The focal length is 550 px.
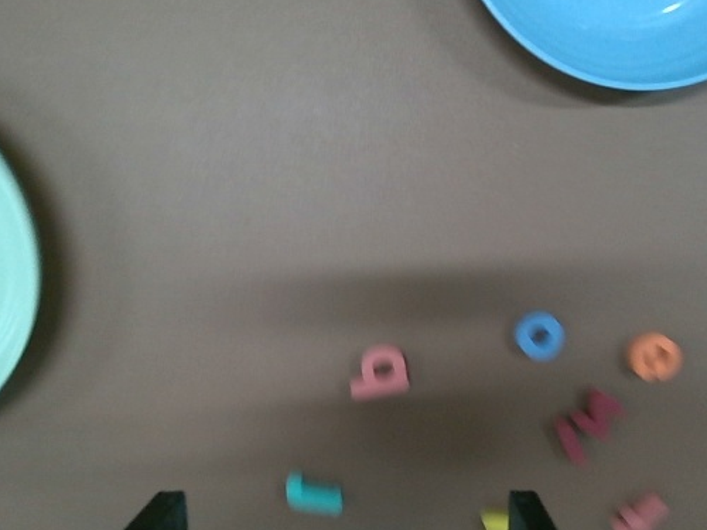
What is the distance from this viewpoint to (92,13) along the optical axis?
0.29 meters

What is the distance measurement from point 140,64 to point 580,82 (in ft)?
0.76

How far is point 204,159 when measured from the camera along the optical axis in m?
0.30

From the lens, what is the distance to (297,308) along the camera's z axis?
30.5cm

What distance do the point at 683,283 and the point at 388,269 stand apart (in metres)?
0.17

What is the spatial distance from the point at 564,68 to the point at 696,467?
248 millimetres

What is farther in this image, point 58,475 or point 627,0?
point 58,475

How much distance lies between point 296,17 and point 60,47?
12.0 cm

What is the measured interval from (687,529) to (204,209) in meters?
0.35

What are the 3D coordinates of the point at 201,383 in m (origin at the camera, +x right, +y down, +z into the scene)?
(-0.085, 0.067, 0.309)

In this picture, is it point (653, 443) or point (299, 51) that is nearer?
point (299, 51)

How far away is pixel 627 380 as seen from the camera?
309 millimetres

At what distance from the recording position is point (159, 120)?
29.4 centimetres

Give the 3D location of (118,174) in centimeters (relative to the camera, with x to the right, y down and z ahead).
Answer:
(-12.3, -4.7, 29.7)

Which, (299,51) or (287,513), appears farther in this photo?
(287,513)

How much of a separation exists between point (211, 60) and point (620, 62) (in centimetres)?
21.1

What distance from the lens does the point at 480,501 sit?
31.7 cm

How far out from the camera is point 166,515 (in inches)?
5.30

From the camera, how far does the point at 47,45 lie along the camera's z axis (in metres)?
0.29

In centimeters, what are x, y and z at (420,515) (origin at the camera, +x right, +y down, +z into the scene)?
(4.0, 15.0, 31.8)

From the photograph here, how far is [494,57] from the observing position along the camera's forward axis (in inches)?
11.45
